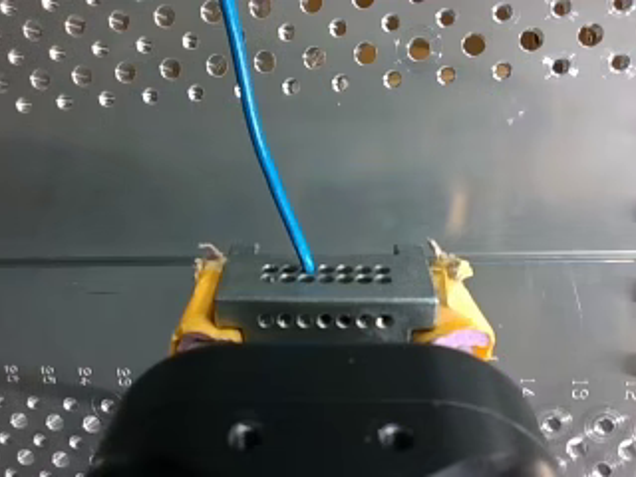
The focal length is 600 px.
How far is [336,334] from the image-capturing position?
0.116 metres

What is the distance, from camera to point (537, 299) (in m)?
0.232

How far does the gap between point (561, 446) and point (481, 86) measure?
0.481 feet

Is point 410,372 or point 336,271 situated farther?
point 336,271

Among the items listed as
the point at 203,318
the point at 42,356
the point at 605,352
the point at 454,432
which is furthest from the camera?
the point at 42,356

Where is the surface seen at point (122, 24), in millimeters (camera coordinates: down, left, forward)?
(-88, 81, 253)

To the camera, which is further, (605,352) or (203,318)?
(605,352)

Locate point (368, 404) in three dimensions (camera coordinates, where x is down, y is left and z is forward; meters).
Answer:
(0.021, -0.007, 0.077)

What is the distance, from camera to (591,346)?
0.231m

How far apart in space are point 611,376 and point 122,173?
219 millimetres

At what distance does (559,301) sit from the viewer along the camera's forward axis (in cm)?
23.0

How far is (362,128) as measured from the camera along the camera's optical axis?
23.5 cm

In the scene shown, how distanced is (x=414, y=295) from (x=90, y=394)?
0.223 metres

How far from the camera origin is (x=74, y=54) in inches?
10.24

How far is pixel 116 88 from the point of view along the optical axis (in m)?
0.259

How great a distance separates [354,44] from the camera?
0.759 ft

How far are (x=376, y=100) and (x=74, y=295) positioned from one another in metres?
0.164
